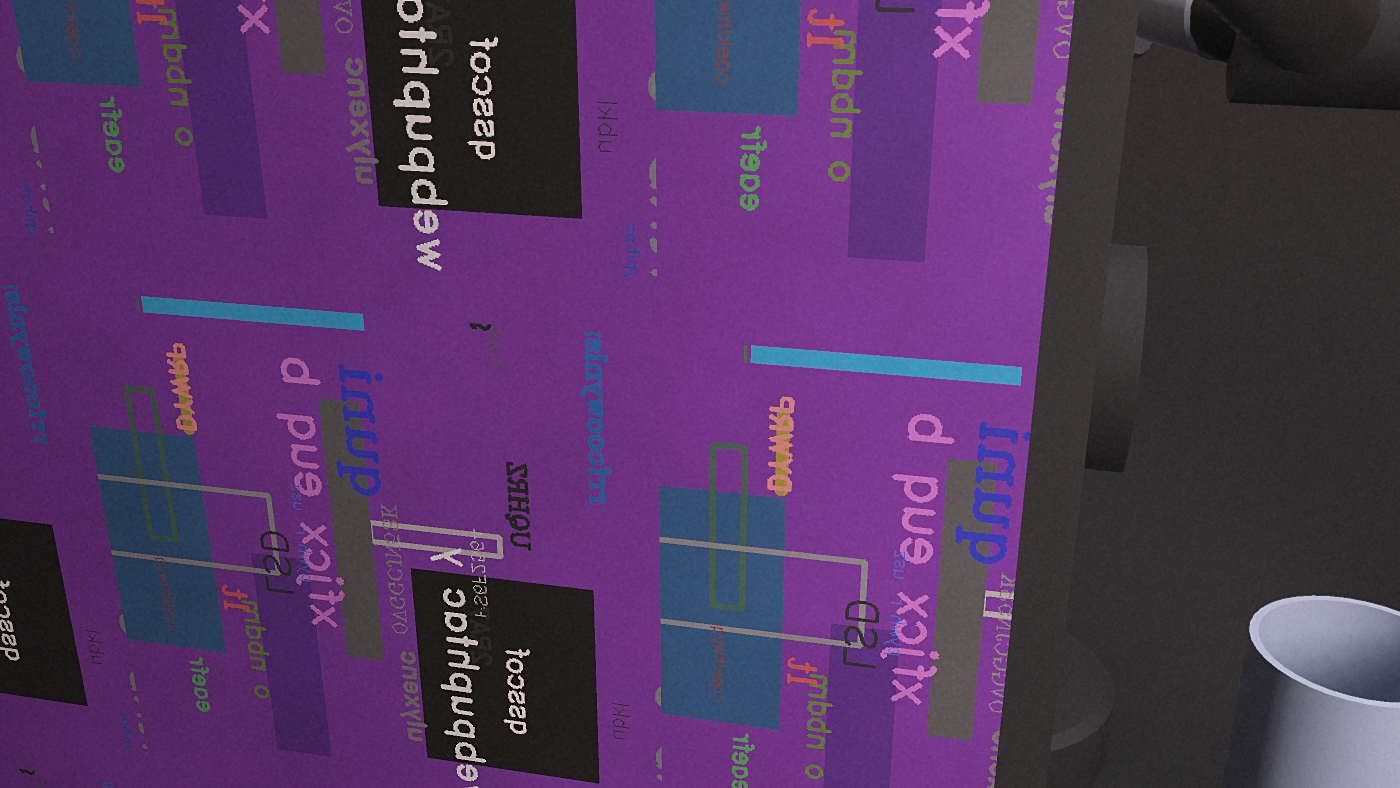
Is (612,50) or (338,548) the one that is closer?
(612,50)

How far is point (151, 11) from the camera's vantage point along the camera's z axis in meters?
0.228

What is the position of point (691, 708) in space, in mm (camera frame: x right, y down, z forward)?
(-2, 59, 255)

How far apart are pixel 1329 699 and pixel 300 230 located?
0.369 metres

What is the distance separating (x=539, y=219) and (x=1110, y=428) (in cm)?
30.4

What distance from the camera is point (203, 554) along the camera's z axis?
0.879 ft

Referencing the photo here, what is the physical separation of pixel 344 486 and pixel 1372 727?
1.159ft

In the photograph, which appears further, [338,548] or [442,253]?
[338,548]

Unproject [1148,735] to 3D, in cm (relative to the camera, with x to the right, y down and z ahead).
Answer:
(19.1, 14.5, 58.2)

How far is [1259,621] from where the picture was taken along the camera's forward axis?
19.21 inches

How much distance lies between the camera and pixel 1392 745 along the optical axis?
44.5 centimetres

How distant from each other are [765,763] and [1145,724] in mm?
386

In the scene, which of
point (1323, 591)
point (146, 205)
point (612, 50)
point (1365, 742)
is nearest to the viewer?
point (612, 50)

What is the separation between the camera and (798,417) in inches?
9.00

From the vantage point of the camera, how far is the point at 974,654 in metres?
0.238

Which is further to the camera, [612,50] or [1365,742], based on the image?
[1365,742]

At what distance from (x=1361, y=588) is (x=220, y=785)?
0.598 meters

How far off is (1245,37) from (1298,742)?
38.0cm

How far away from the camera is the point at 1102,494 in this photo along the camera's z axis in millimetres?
796

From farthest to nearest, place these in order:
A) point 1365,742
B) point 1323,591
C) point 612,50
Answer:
point 1323,591 → point 1365,742 → point 612,50

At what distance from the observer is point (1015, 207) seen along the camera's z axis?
0.208m

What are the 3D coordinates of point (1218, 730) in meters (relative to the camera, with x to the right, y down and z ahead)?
(0.222, 0.144, 0.585)

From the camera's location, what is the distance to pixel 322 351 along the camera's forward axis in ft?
0.803
